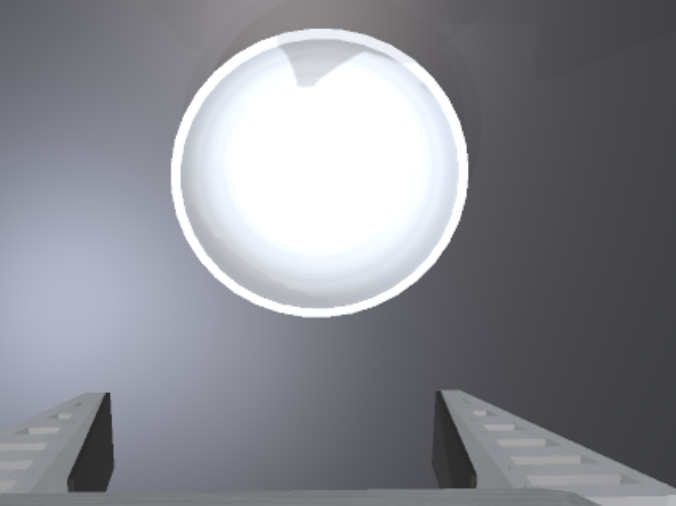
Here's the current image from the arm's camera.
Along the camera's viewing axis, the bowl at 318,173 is 26.9 cm out.
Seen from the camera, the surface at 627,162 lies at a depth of 28.0 cm.
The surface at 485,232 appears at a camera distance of 28.5 cm.
